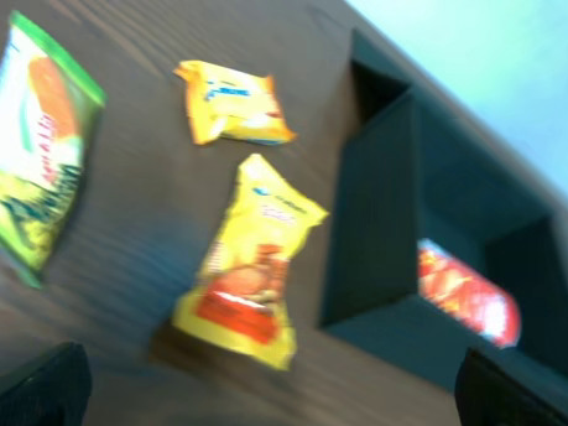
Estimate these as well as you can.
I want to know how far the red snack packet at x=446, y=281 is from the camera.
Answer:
Its depth is about 24.4 centimetres.
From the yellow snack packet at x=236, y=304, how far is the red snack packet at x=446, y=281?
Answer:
I get 13.1 centimetres.
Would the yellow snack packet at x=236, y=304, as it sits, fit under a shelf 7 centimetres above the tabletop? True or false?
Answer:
True
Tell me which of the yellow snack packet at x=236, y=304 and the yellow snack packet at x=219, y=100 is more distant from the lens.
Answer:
It's the yellow snack packet at x=219, y=100.
